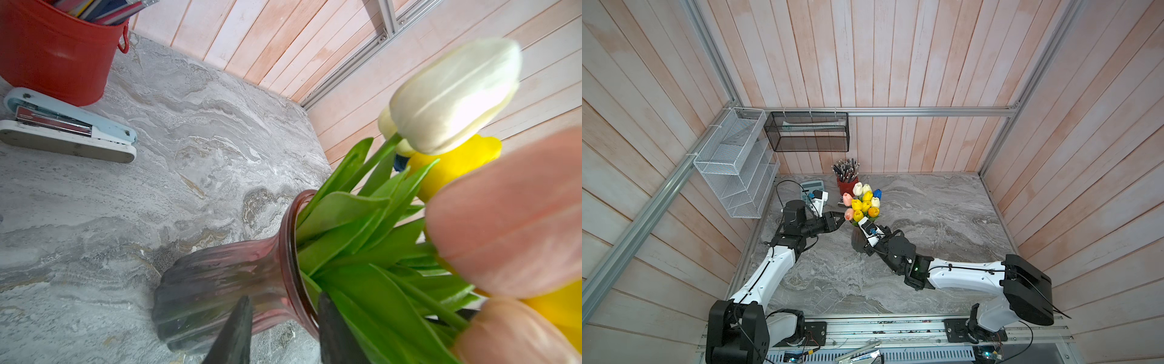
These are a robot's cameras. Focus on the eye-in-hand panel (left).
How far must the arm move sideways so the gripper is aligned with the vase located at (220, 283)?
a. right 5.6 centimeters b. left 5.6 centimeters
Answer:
b.
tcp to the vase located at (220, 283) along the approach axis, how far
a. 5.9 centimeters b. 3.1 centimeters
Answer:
a.
